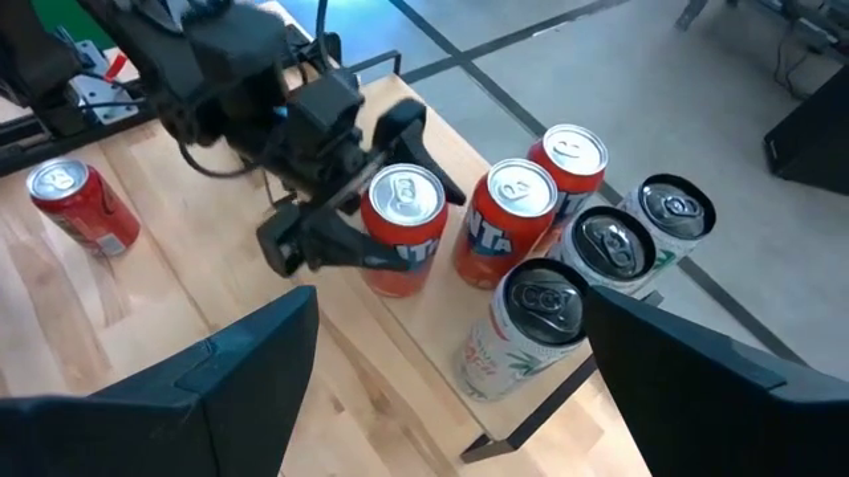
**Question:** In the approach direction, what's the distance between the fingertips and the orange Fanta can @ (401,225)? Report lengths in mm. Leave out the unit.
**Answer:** 189

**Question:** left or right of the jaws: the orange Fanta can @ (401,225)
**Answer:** left

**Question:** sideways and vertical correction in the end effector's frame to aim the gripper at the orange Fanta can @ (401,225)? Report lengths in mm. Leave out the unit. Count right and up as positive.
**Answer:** -26, -44

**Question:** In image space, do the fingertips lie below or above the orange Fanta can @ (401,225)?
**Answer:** below

